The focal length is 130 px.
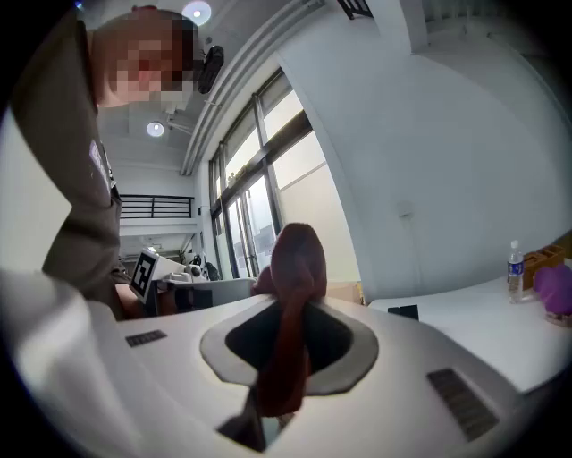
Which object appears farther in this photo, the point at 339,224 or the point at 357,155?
the point at 339,224

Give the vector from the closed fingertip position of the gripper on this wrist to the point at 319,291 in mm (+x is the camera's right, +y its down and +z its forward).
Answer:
(31, -2, -8)

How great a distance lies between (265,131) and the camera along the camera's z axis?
2036 mm

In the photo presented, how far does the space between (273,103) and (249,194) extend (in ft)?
5.957

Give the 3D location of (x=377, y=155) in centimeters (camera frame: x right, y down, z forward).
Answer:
(57.1, -45.5, 71.0)

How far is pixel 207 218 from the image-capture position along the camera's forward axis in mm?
3385

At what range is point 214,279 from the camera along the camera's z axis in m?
2.714

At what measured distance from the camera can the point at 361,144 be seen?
76.9 centimetres

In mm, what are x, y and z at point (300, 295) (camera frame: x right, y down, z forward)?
(9, 52, 95)

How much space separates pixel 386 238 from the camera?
70.5 cm

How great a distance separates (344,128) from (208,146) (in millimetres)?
4060

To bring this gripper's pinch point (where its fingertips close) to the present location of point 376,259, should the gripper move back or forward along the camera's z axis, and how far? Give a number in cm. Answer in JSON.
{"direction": "forward", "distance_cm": 63.5}

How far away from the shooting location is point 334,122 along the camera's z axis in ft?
2.885

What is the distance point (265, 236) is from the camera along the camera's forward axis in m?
1.911

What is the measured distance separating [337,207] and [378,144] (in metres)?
0.664

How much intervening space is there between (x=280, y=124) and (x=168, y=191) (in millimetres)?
4281

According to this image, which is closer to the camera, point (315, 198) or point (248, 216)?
point (315, 198)

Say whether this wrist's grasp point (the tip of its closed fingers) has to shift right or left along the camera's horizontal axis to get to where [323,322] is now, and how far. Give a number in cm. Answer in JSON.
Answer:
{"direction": "right", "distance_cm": 2.9}

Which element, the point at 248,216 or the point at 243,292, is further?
the point at 248,216

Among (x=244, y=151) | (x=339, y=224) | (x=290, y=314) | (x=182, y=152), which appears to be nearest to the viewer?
(x=290, y=314)

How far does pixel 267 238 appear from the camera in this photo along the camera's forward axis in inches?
74.22

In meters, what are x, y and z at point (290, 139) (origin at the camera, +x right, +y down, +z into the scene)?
(0.021, -1.127, 1.560)

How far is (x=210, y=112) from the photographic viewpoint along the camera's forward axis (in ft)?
8.082

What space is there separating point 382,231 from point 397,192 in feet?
0.808

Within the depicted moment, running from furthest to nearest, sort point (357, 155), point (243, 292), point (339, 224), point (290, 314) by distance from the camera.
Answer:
1. point (339, 224)
2. point (357, 155)
3. point (243, 292)
4. point (290, 314)

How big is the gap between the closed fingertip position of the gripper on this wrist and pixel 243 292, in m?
0.060

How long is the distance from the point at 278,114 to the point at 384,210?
225.6cm
